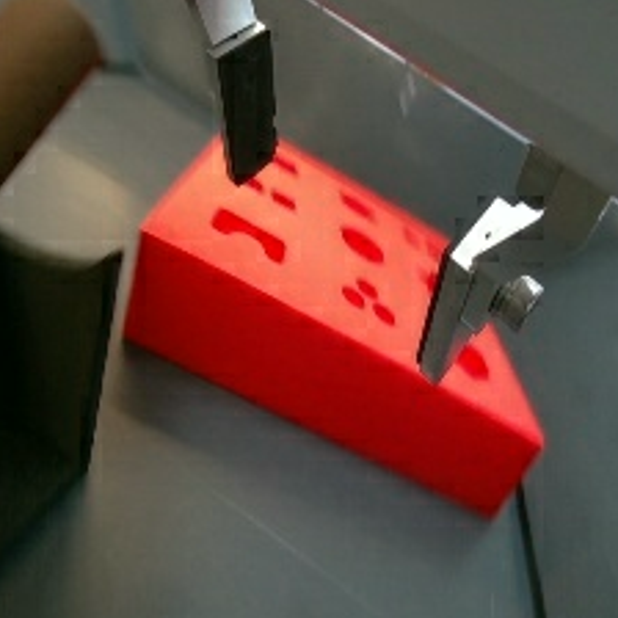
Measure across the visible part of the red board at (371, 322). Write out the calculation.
Actual size ≈ 22.7 cm
Endpoints: (152, 213), (524, 399)
Size in pixels = √((524 - 152)² + (399 - 213)²) = 416 px
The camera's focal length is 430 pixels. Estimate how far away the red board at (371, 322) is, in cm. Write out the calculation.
Distance = focal length · actual size / size in pixels = 430 · 22.7 / 416 = 23.5 cm
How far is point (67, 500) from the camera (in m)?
0.157
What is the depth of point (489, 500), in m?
0.253
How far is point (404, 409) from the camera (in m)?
0.232
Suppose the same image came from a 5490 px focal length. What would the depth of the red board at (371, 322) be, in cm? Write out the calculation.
Distance = focal length · actual size / size in pixels = 5490 · 22.7 / 416 = 299.6 cm
